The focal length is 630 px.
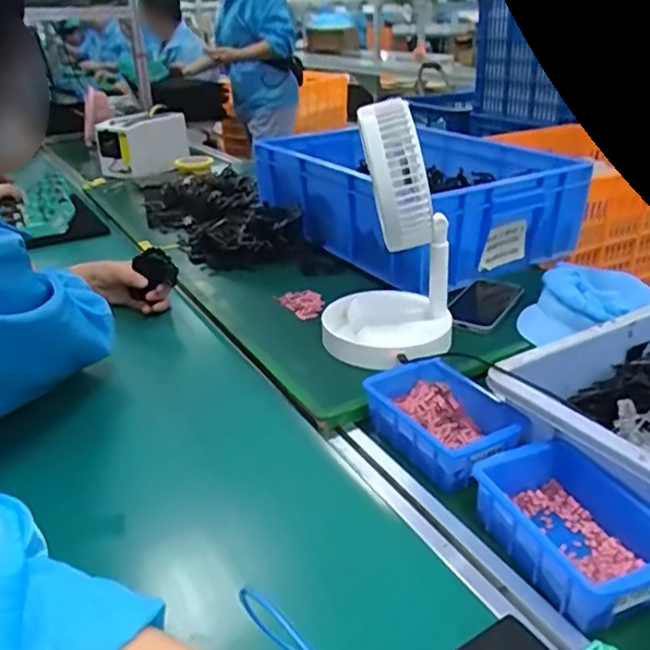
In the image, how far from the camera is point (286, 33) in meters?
1.94

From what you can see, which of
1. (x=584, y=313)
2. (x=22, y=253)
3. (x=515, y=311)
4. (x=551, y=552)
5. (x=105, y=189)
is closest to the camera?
(x=551, y=552)

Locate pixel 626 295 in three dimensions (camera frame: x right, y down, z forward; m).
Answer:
(0.371, -0.037, 0.772)

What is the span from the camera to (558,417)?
1.687 ft

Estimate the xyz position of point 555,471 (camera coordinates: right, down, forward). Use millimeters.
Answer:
(201, 128, 548)

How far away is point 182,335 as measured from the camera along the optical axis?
0.92 m

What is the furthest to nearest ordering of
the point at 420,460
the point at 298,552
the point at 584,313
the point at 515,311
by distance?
the point at 298,552, the point at 515,311, the point at 584,313, the point at 420,460

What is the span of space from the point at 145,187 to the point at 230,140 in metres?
1.39

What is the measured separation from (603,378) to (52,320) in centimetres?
54.1

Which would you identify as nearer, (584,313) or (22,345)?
(22,345)

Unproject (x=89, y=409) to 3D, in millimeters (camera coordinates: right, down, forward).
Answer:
(-296, 106, 791)

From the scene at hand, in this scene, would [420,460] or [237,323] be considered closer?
[420,460]

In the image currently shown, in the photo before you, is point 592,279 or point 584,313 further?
point 592,279

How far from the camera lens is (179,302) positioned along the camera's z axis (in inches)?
34.77

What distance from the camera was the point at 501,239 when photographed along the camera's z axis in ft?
2.88

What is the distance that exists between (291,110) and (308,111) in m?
0.13

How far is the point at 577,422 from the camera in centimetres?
50.6

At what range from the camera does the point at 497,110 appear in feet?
5.59

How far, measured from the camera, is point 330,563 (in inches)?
43.75

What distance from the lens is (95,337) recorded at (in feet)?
2.19

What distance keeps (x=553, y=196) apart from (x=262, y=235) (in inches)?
17.14

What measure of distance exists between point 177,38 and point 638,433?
6.745ft

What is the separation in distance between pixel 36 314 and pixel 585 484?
48.9 cm
